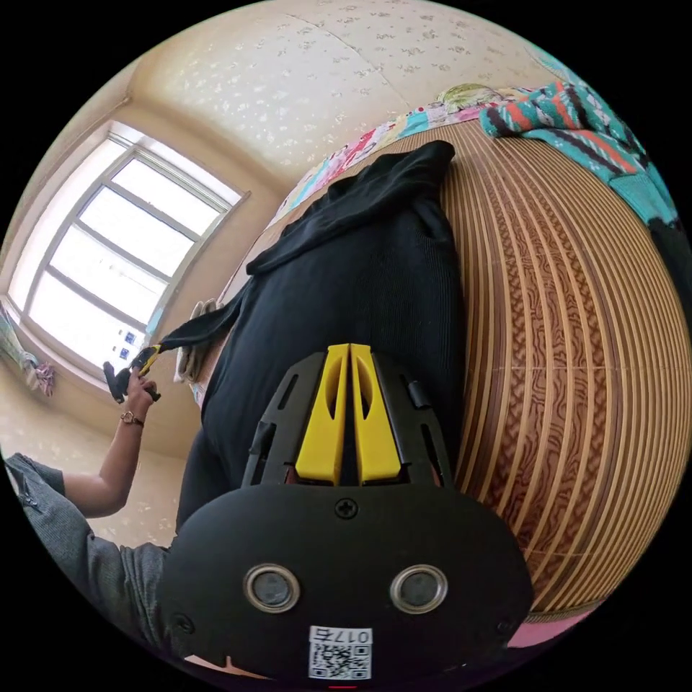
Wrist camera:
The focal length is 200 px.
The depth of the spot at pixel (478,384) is 5 in.
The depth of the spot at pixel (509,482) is 3 in.
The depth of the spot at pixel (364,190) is 14 in.
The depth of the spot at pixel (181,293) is 50 in.
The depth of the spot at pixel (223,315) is 27 in.
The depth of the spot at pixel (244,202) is 59 in.
